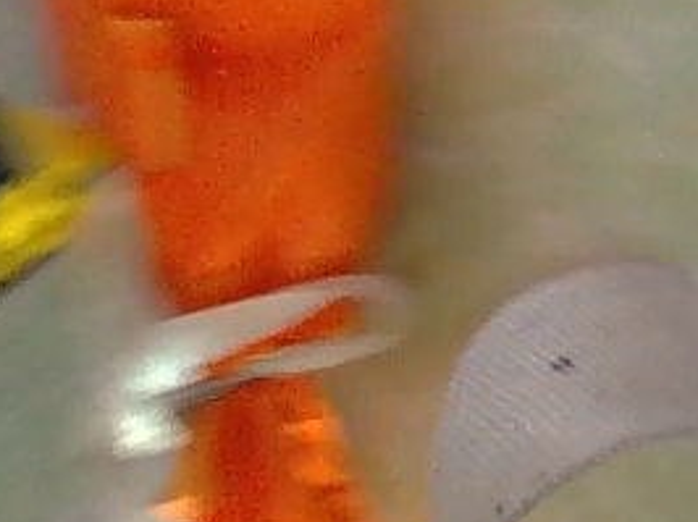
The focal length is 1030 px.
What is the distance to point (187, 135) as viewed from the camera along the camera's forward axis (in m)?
0.372

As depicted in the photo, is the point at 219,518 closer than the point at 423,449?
Yes

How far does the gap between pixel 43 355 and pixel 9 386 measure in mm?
25

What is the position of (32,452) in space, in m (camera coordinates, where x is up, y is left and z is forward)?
(-0.086, 0.143, 0.482)

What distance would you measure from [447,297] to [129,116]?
5.35 inches

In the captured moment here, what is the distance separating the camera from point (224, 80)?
0.374 metres

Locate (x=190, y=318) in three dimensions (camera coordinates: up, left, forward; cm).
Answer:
(-1.9, 5.5, 36.2)

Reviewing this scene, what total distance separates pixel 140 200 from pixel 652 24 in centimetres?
19.7

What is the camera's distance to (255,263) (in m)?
0.353

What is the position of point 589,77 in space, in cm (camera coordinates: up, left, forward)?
(6.8, -8.9, 37.2)

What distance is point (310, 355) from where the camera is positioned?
1.177 ft

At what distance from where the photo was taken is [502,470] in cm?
8.4

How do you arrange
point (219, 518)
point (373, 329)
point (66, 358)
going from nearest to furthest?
point (219, 518)
point (373, 329)
point (66, 358)

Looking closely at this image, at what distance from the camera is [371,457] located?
0.391 m

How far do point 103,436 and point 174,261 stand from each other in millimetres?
130

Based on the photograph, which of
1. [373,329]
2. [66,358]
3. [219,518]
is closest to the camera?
[219,518]

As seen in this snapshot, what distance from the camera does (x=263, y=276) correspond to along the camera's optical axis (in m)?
0.353

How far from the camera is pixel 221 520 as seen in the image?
33.4 centimetres

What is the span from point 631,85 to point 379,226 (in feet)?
0.369

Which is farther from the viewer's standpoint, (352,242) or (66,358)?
(66,358)

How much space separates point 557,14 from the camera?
0.384m

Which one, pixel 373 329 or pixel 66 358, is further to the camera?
pixel 66 358

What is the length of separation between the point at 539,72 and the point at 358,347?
0.411 feet
